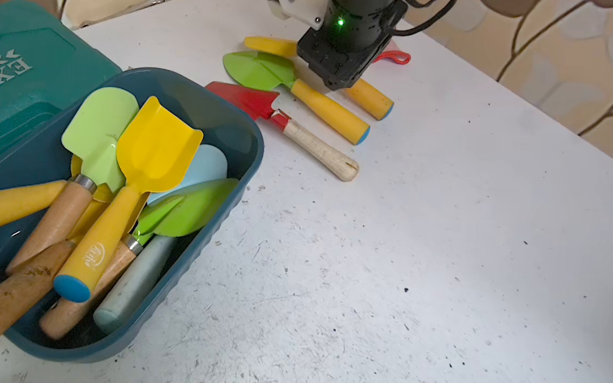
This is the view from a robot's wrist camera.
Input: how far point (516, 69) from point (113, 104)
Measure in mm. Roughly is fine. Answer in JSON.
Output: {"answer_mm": 617}
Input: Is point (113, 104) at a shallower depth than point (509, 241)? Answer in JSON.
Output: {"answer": true}
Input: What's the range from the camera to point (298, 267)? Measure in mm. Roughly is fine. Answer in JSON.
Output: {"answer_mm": 338}
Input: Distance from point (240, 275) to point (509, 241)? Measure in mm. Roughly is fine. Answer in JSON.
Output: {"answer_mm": 288}
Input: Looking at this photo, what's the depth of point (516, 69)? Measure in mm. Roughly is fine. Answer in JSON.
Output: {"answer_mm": 656}
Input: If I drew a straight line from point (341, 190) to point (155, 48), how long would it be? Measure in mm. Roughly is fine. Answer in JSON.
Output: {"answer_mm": 301}
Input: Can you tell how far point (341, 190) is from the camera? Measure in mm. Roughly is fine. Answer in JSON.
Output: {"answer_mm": 406}
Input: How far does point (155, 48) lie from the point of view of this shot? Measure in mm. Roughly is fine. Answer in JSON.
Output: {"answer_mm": 460}
